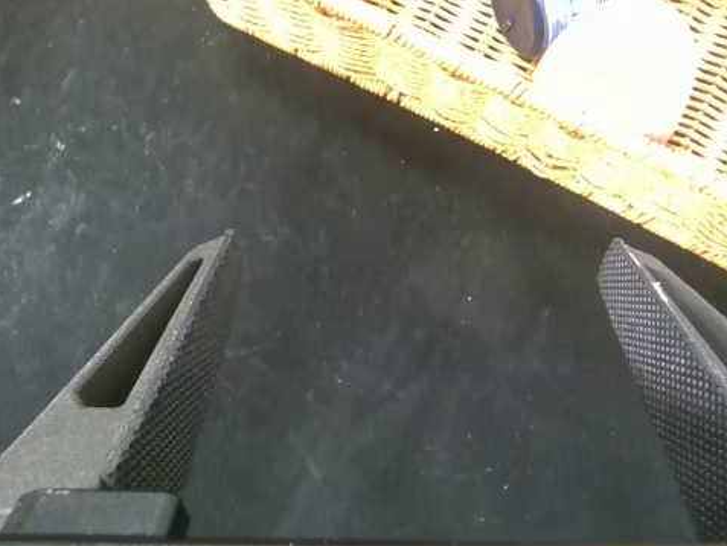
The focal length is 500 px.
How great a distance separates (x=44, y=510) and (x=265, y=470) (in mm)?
195

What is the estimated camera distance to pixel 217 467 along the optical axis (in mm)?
248

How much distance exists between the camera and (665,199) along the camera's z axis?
208 mm

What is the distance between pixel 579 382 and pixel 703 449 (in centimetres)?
16.0

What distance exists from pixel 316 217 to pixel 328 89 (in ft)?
0.233

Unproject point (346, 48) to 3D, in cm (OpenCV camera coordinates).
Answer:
(-0.8, -10.7, 23.7)

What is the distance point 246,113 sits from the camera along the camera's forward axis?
0.272m

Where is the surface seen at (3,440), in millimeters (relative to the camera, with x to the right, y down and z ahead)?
(-187, 87, 262)

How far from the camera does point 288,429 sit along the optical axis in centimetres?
24.6

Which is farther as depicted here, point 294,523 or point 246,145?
point 246,145

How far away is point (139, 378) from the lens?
0.270ft

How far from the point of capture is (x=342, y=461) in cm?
24.2

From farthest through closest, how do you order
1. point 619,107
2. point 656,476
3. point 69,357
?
point 69,357, point 656,476, point 619,107

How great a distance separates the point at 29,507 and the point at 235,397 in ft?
0.633

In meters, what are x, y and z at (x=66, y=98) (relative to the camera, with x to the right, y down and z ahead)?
(-0.167, -0.098, 0.284)

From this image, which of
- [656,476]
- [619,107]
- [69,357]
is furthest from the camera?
[69,357]

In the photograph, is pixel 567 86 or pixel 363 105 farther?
pixel 363 105

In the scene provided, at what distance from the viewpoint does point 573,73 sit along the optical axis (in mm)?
209

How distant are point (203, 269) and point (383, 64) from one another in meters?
0.166

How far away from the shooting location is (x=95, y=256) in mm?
270

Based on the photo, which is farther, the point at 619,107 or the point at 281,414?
the point at 281,414

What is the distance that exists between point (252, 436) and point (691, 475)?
0.203m

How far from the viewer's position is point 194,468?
9.81 inches
